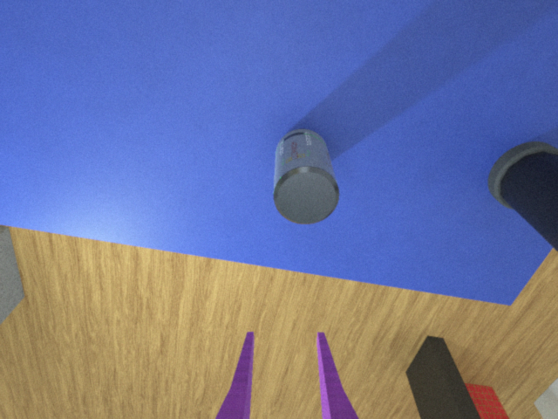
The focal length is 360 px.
<question>What forward advance puts the fingertips level with the can (millimeters)? Answer in a sentence.</question>
<answer>Projected onto the approach axis, the distance from the fingertips to the can comes to 222 mm.</answer>
<question>Shift the hand to face the surface at column 153, row 85: how much over and up or down (millimeters)? Answer in a sentence.</question>
<answer>In the plane normal to the approach direction, the tool must move to align with the surface at column 153, row 85 by 152 mm to the left and 17 mm up.</answer>
<question>Gripper pointing at the can with under 20 mm of offset from its axis?</question>
<answer>No</answer>
<question>In 3D, how far are the fingertips from the surface at column 444, row 175 (millimeters)? Answer in a sentence.</question>
<answer>From the end effector fingertips to the surface at column 444, row 175 it is 416 mm.</answer>
<question>What direction, left or right, puts the gripper in line with the surface at column 378, row 127? Answer in a sentence.</question>
<answer>To reach the surface at column 378, row 127, the hand has to go right.</answer>
<question>how far ahead along the gripper direction is the surface at column 153, row 85
In millimeters, please. Answer in a sentence.</question>
<answer>The remaining forward travel before the fingers are even with the surface at column 153, row 85 is 345 mm.</answer>
<question>In the direction the gripper is pointing, how far off is the surface at column 378, row 127 (millimeters)? Answer in a sentence.</question>
<answer>Only counting the approach direction, the surface at column 378, row 127 is forward of the fingertip plane by 344 mm.</answer>
